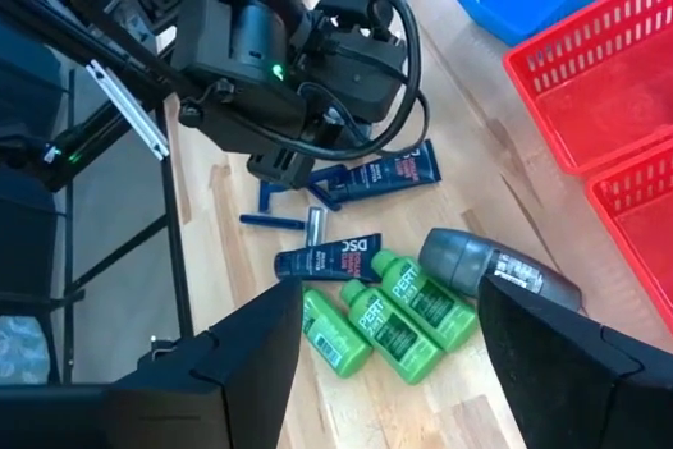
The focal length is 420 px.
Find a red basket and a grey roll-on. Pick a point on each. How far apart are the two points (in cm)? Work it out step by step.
Red basket: at (636, 69), depth ≈ 31.5 cm
Grey roll-on: at (462, 256), depth ≈ 29.7 cm
Difference across the image ≈ 19.8 cm
Depth difference = 31.5 - 29.7 = 1.8 cm
Straight-line distance = sqrt(difference across the image^2 + depth difference^2) = sqrt(19.8^2 + 1.8^2) = 19.9 cm
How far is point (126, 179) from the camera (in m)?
2.176
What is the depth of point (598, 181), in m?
0.255
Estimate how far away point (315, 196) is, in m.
0.430
